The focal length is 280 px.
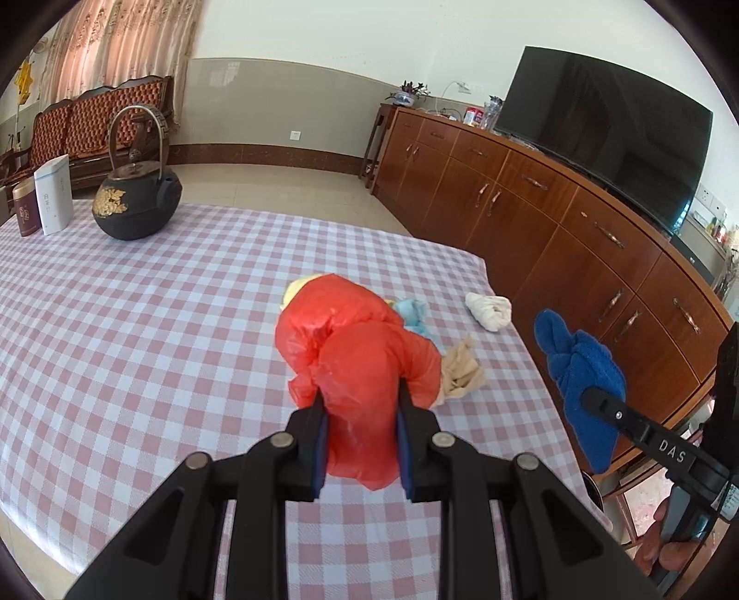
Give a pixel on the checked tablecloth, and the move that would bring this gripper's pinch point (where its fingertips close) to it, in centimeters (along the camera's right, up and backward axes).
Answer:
[139,323], offset (-21.2, 2.6, -7.9)

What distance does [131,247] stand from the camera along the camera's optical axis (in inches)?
11.15

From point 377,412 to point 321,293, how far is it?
6.0 centimetres

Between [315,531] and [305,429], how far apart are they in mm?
115

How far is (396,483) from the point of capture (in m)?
0.17

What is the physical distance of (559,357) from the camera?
0.599 ft

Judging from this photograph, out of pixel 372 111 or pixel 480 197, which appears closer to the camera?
pixel 480 197

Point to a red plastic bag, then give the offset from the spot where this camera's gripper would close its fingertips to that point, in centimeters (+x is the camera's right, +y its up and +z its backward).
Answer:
[360, 351], offset (0.0, 2.2, 3.1)

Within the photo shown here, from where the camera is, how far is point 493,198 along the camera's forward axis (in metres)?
1.07

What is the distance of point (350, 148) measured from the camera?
2.30 metres

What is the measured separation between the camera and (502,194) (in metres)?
1.02

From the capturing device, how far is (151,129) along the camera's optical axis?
127.5cm

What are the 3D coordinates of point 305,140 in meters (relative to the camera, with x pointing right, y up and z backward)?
(-0.491, 1.547, -2.129)

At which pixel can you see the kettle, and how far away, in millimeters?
(136, 203), 253 millimeters

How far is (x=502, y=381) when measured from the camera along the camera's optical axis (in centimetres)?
27.7

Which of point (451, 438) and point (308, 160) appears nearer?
point (451, 438)

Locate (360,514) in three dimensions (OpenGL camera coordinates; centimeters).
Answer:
(0.0, -13.2, -15.2)

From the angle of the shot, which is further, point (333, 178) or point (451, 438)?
point (333, 178)

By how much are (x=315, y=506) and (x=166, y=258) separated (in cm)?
32.0

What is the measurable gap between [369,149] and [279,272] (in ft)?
7.80
